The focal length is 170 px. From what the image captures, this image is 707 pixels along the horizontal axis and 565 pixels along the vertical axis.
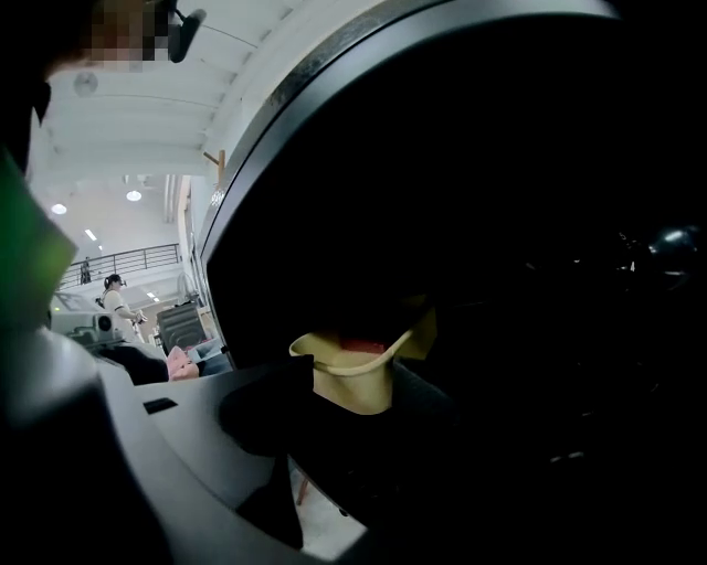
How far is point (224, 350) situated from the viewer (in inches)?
5.41

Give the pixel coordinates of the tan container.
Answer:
[352,376]
